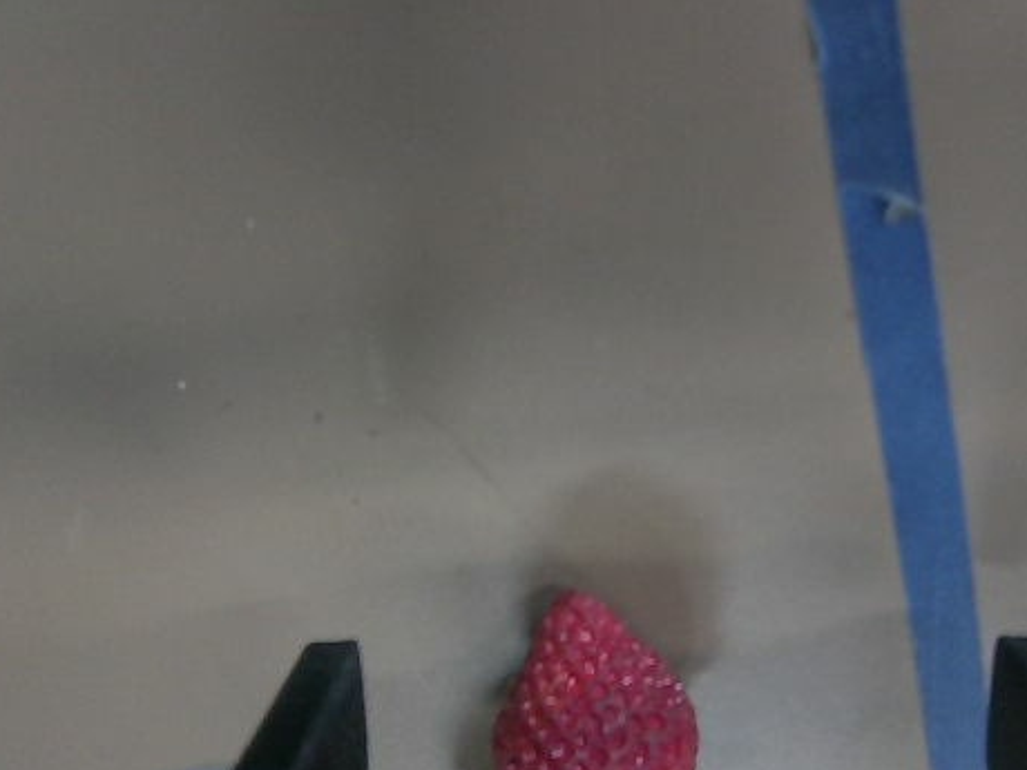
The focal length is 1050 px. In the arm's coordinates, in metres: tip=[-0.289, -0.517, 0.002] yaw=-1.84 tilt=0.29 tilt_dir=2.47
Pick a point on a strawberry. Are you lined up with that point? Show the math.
Strawberry: pixel (594, 730)
Spot straight below the gripper: (670, 674)
Offset right in the picture ~ -0.010 m
Offset up in the picture ~ 0.001 m
Picture right, in the arm's axes = (cos(yaw), sin(yaw)) = (cos(-1.84), sin(-1.84)) = (-0.266, -0.964)
Picture up, in the arm's axes = (-sin(yaw), cos(yaw)) = (0.964, -0.266)
Move = offset right * picture right + offset up * picture up = -0.010 * (-0.266, -0.964) + 0.001 * (0.964, -0.266) = (0.004, 0.009) m
Goal = tip + move = (-0.289, -0.517) + (0.004, 0.009) = (-0.285, -0.508) m
Length of the move = sqrt(0.004**2 + 0.009**2) = 0.010 m
Lined up (within 0.02 m)? 0.010 < 0.02, so yes
